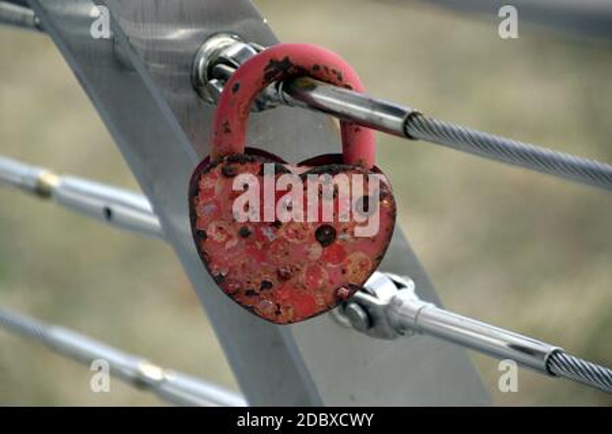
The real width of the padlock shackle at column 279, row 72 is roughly 34 millimetres.
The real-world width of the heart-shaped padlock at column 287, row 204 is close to 49 millimetres.
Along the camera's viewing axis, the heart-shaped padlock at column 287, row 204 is 480 millimetres out.
